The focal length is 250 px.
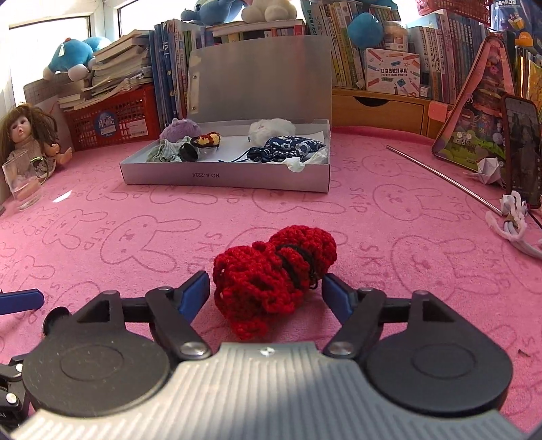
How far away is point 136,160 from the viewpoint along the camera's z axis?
0.363 m

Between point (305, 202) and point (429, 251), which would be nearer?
point (429, 251)

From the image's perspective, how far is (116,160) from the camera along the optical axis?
1.537 feet

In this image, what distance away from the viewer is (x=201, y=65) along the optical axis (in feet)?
1.580

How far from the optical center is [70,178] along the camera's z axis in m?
0.416

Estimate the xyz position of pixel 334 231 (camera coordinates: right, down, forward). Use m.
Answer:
(0.061, 0.015, 0.226)

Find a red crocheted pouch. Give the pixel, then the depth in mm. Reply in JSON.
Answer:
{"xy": [275, 275], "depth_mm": 122}

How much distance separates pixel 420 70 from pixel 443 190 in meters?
0.311

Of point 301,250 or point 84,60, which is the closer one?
point 301,250

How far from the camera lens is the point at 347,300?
9.7 cm

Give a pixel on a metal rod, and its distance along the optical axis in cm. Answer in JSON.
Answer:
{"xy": [441, 175], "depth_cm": 30.6}

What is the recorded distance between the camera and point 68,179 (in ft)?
1.353

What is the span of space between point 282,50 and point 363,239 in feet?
1.393

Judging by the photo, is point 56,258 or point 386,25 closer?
point 56,258

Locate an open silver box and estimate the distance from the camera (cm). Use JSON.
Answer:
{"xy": [224, 176], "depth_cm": 29.7}

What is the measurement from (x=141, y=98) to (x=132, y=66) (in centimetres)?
8.9

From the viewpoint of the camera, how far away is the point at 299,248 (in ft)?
0.446

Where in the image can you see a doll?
(29,135)

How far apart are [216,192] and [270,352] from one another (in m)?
0.257

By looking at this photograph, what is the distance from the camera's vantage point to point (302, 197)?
0.278m

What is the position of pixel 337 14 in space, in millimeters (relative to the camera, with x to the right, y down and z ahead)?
(155, -446, 413)

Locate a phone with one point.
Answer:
[520,152]

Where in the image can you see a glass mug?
(22, 183)
